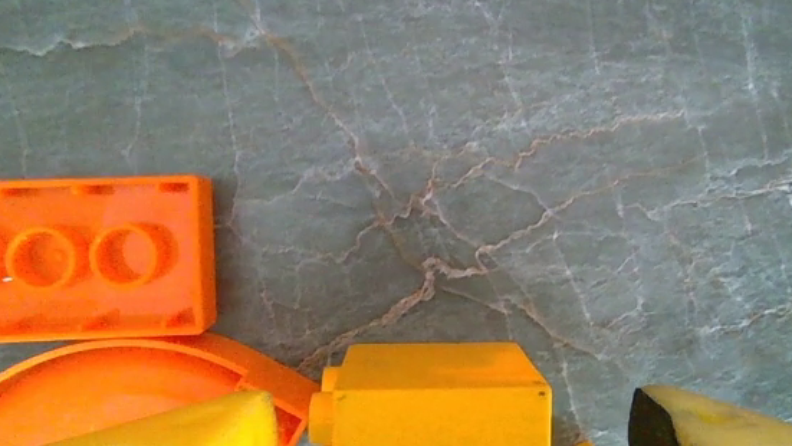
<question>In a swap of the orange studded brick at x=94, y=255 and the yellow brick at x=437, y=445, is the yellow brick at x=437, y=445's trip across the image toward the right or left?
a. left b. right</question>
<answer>a</answer>
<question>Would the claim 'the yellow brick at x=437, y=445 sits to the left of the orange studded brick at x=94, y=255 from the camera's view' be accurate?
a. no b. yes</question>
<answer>a</answer>
